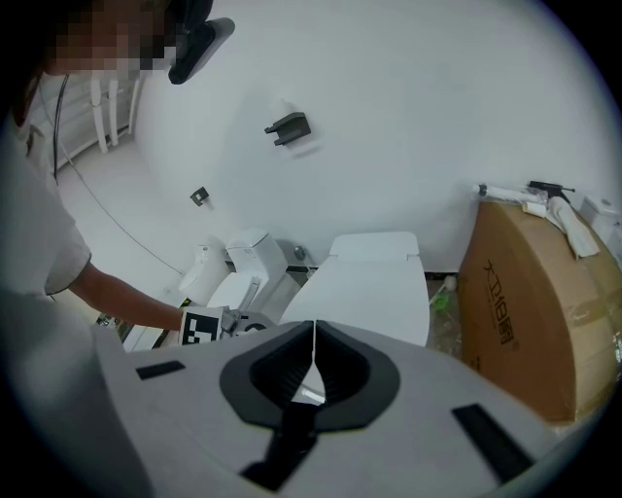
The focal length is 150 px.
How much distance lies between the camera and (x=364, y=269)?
1.885 feet

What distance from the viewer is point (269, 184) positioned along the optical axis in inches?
33.46

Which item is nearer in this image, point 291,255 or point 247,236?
point 247,236

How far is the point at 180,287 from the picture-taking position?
135.5 cm

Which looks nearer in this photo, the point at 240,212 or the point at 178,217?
the point at 240,212

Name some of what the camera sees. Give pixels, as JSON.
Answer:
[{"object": "white wall", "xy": [389, 117]}]

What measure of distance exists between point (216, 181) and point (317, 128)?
930 millimetres

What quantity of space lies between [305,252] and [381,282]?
752mm

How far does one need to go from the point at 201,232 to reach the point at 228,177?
1369mm

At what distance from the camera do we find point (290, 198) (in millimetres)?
872

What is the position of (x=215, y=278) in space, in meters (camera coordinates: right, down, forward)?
(-1.160, 0.329, 1.523)

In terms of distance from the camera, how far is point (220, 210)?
125.4cm

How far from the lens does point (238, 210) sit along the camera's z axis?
1143 mm

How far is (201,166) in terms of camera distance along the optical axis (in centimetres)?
93.9

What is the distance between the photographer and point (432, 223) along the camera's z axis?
619mm

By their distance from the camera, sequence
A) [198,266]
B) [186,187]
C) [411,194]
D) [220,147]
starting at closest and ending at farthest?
[411,194], [220,147], [186,187], [198,266]

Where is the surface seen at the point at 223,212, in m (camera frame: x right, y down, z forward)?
(-0.873, -0.368, 1.258)

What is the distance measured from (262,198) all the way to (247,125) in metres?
0.466
